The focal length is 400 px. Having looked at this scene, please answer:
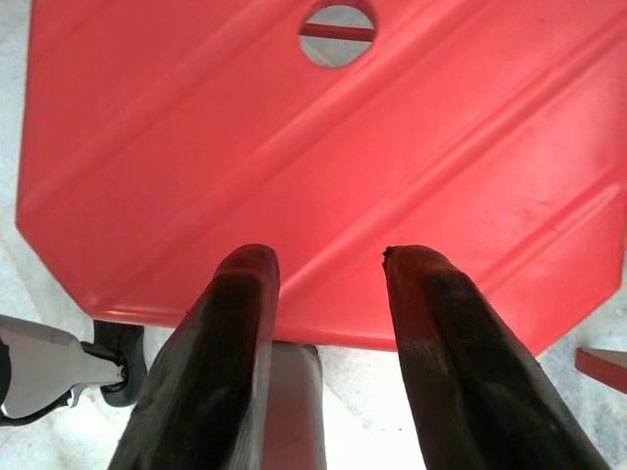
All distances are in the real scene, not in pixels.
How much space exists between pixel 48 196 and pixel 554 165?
21.4 centimetres

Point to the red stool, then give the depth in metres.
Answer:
[323, 146], 0.164 metres

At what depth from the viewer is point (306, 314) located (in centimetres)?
16.6

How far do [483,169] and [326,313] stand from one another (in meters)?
0.089

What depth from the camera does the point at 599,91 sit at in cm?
16.2

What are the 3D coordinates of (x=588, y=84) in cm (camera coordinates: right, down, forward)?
(11.5, -6.1, 16.2)

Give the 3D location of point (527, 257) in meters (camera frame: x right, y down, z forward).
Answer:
(0.090, 0.010, 0.163)

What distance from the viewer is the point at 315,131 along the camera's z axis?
6.46 inches

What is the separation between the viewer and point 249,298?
0.069 metres

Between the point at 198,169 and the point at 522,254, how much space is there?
0.140 m

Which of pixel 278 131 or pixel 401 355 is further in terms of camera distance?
pixel 278 131

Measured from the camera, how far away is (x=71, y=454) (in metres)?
0.636

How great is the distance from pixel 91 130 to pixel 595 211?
0.703ft

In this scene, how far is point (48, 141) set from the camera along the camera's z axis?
0.552 ft

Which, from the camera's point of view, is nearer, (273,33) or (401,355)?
(401,355)

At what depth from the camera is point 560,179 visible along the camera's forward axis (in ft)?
0.535

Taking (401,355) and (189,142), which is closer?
(401,355)

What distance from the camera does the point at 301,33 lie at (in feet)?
0.539
